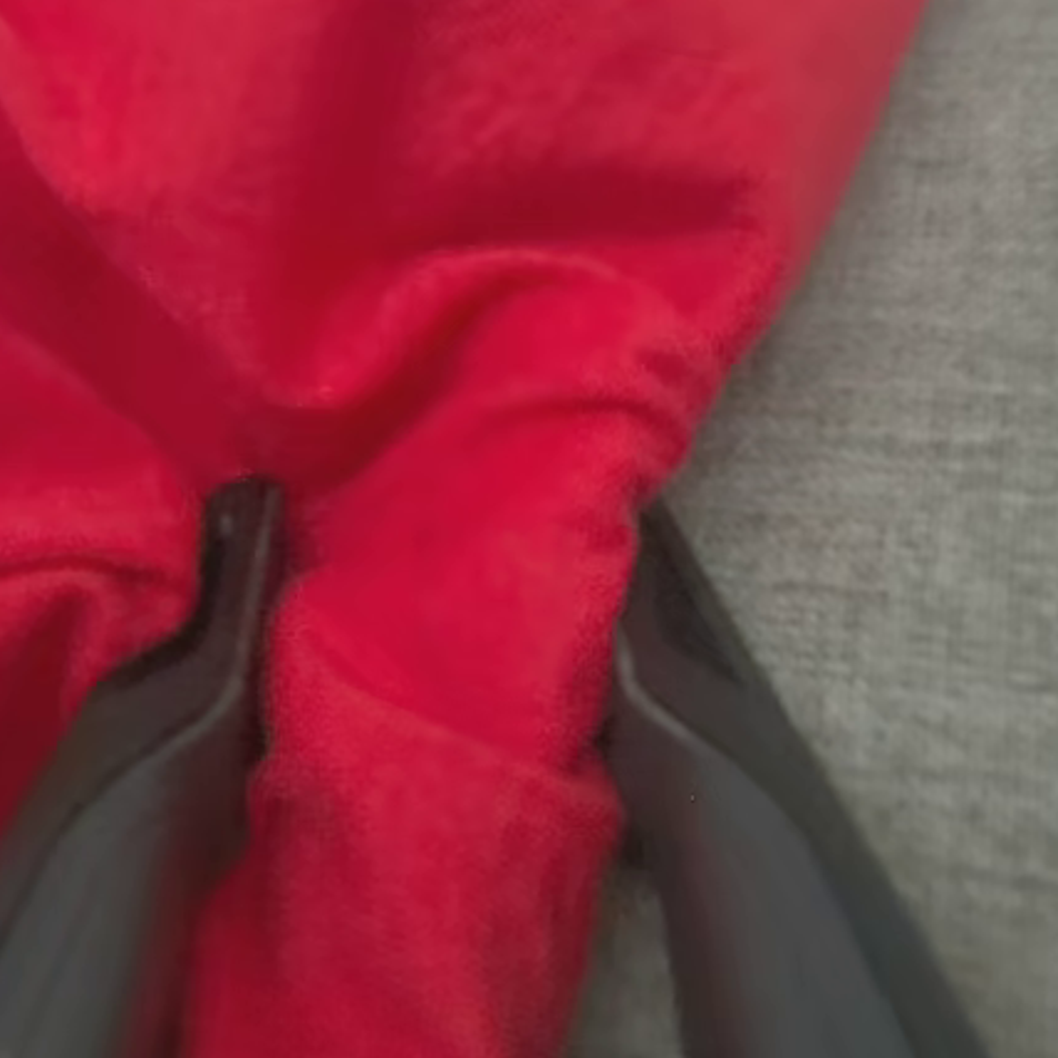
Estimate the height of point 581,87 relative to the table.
It's 16 millimetres up.

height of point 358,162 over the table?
It's 17 millimetres up.

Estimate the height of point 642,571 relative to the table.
Its height is 0 millimetres.

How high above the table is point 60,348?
It's 15 millimetres up.

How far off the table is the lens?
It's 80 millimetres up.

